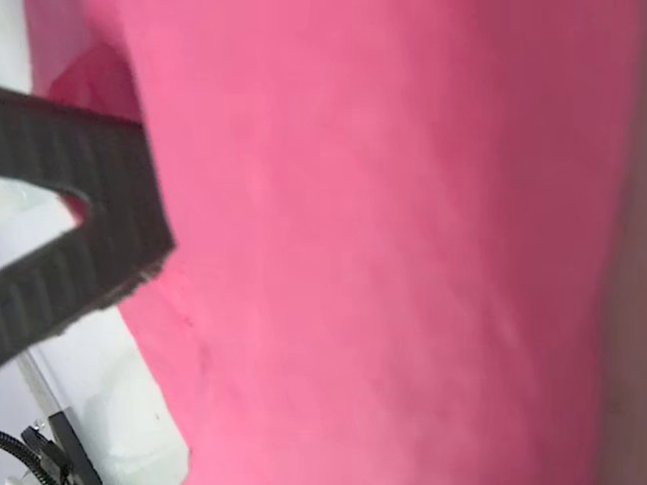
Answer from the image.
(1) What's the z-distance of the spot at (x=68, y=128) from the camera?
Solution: 8.8 centimetres
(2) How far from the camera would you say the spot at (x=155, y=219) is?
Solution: 9.4 centimetres
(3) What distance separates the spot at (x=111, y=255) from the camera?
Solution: 9.4 centimetres
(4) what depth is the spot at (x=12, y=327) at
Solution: 9.2 centimetres
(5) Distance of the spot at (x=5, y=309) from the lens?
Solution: 9.1 centimetres
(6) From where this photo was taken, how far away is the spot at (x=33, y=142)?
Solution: 8.6 centimetres
